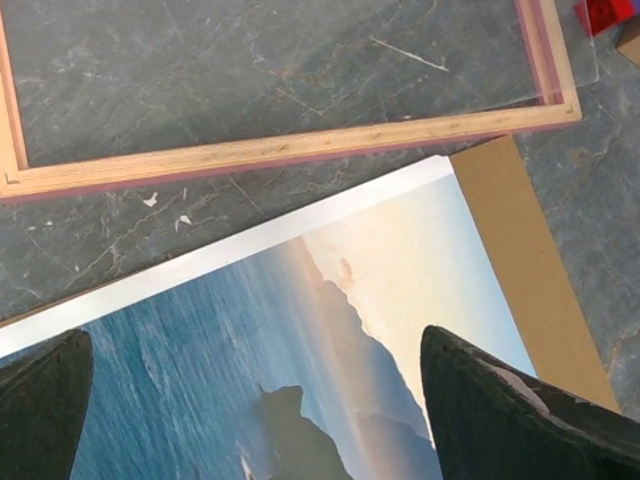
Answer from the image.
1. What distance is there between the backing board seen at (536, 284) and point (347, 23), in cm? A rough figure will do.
25 cm
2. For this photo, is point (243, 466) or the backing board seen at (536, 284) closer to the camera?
Point (243, 466)
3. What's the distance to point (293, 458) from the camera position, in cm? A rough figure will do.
37 cm
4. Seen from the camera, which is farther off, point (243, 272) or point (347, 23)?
Point (347, 23)
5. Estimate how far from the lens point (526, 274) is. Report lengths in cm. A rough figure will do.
46 cm
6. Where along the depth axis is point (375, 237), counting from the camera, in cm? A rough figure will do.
41 cm
